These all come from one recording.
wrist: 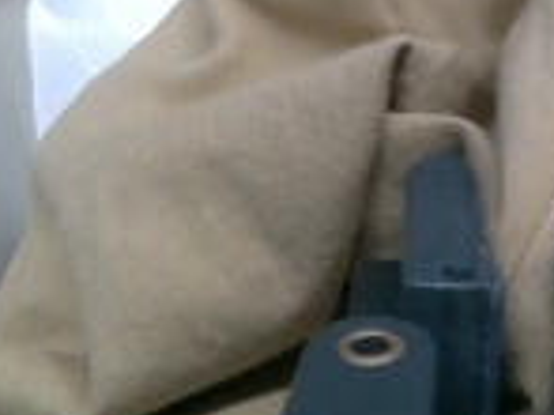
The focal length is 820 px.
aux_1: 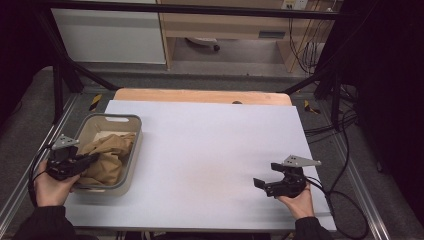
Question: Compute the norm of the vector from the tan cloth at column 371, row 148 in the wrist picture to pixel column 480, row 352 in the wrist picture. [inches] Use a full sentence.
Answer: Going straight from the tan cloth at column 371, row 148 in the wrist picture to pixel column 480, row 352 in the wrist picture covers 1.6 in.

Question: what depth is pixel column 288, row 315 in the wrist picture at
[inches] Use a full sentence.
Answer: The estimated depth of pixel column 288, row 315 in the wrist picture from the camera is 4.6 in.

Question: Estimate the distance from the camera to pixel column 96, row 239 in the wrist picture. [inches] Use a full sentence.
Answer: Seen from the camera, pixel column 96, row 239 in the wrist picture lies at a depth of 4.5 in.

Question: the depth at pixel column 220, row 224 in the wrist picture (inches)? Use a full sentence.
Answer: Along the camera's viewing axis, pixel column 220, row 224 in the wrist picture is 4.4 in out.

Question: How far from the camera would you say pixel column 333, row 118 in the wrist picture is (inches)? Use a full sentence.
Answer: The estimated depth of pixel column 333, row 118 in the wrist picture from the camera is 4.3 in.

